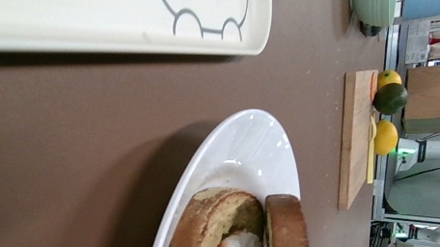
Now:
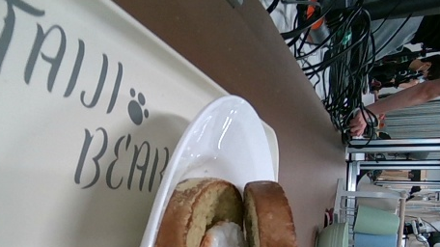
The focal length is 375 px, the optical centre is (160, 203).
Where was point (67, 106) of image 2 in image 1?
out of view
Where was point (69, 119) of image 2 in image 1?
out of view
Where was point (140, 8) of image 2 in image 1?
out of view
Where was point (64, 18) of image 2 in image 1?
out of view
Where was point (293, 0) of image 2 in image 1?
out of view
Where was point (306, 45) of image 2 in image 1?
out of view
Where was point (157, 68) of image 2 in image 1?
out of view
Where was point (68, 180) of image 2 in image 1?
out of view
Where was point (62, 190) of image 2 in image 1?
out of view
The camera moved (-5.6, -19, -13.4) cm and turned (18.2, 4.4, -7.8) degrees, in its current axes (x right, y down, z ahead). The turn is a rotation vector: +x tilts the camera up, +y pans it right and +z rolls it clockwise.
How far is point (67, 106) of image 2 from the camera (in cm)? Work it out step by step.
Same point in image 1: out of view, so can't triangulate
Estimated depth ≈ 16.6 cm
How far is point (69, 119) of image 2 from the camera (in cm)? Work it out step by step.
Same point in image 1: out of view, so can't triangulate
Estimated depth ≈ 16.8 cm
